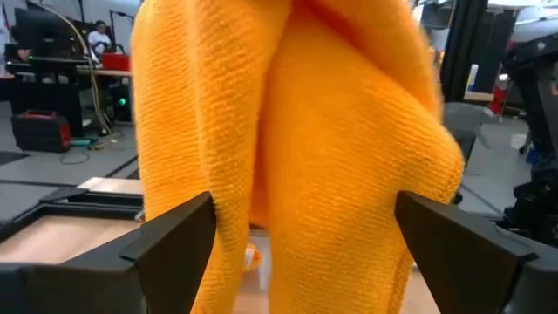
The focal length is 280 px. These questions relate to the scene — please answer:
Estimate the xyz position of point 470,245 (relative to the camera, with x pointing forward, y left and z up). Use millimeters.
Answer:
(71, -48, -22)

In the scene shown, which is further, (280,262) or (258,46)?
(280,262)

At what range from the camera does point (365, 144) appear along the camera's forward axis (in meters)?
0.103

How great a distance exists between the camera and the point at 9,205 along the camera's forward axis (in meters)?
2.116

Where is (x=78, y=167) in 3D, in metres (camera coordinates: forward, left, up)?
(2.846, 2.059, -0.083)

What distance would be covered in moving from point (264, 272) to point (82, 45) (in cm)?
421.5

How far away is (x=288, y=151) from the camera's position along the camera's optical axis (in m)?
0.109

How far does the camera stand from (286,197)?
111 millimetres

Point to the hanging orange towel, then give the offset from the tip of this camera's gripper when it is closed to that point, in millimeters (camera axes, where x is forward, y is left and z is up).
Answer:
[296,131], offset (-2, 4, 30)

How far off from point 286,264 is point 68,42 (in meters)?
4.463

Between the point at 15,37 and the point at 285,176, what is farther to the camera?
the point at 15,37

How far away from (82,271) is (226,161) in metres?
0.059

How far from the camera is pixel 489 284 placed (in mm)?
65

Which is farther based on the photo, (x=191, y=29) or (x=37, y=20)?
(x=37, y=20)

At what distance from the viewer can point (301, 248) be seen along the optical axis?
0.109 metres

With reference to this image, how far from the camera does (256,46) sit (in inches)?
3.71

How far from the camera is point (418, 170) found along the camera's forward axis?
10.0 cm

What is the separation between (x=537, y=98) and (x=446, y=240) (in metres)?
0.651
